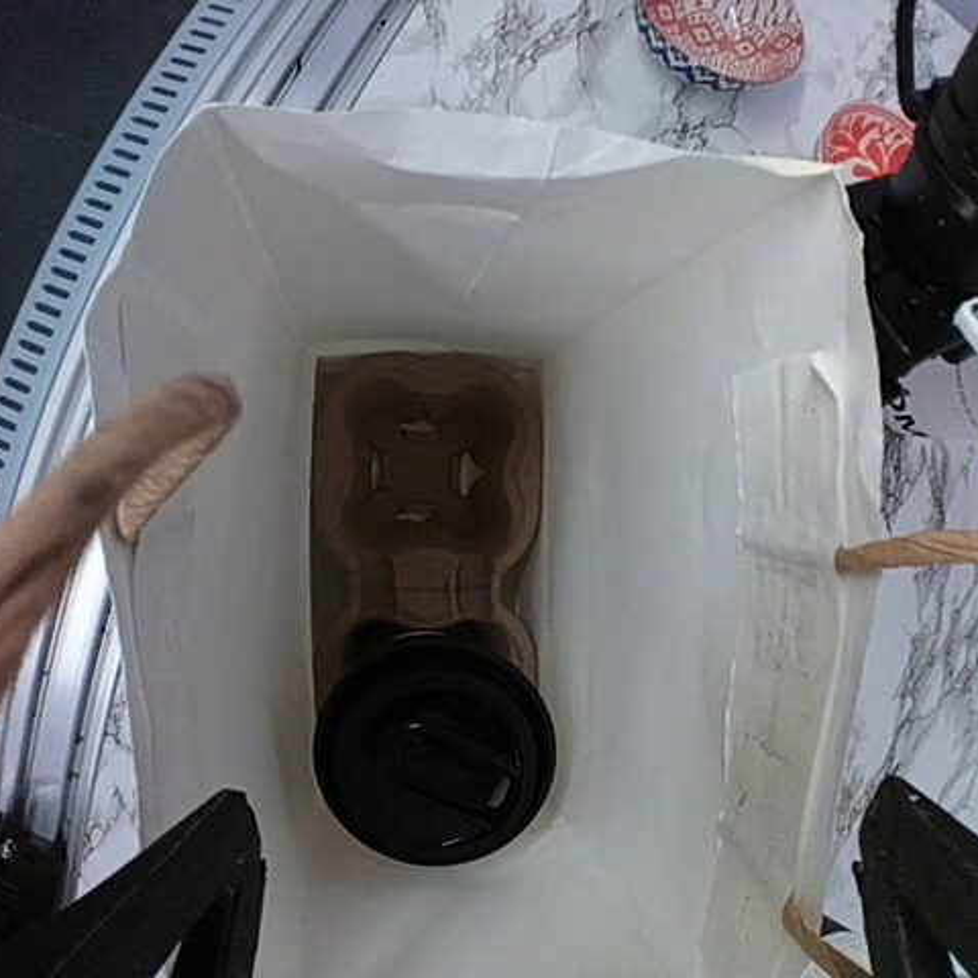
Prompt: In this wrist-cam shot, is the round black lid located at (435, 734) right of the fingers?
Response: no

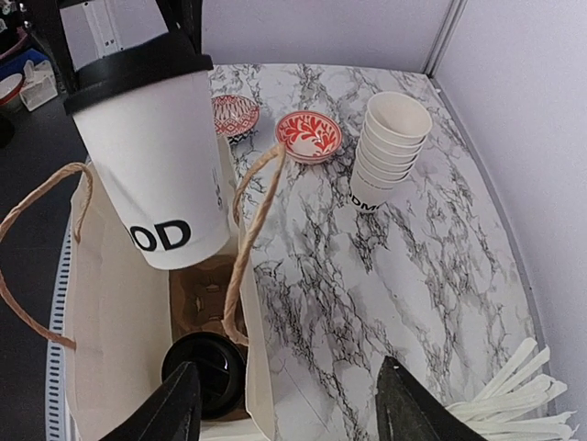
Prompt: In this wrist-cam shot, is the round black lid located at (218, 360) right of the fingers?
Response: no

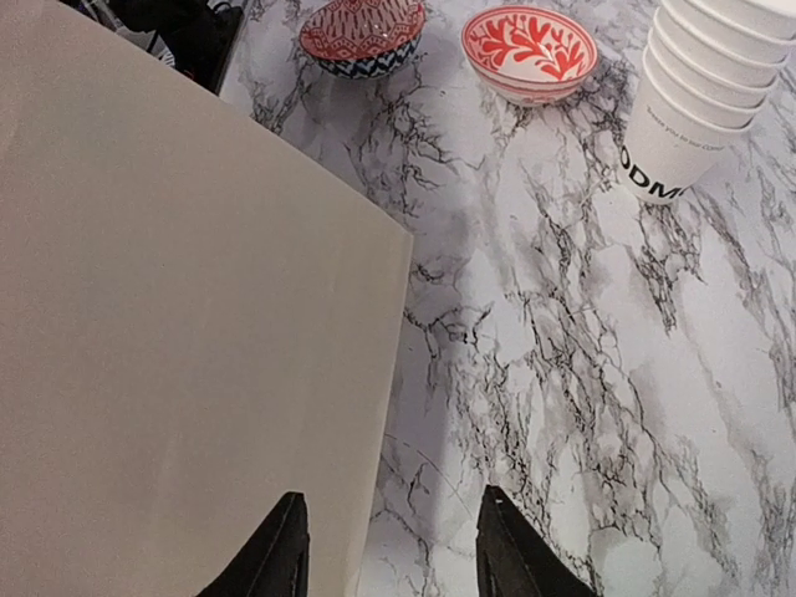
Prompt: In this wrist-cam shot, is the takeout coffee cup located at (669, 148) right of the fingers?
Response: yes

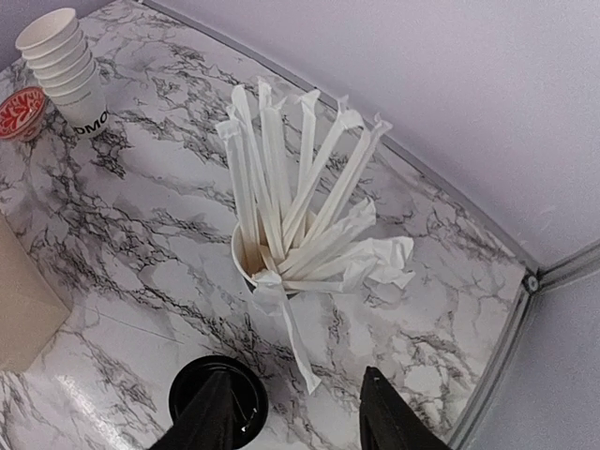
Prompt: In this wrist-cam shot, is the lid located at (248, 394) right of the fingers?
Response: no

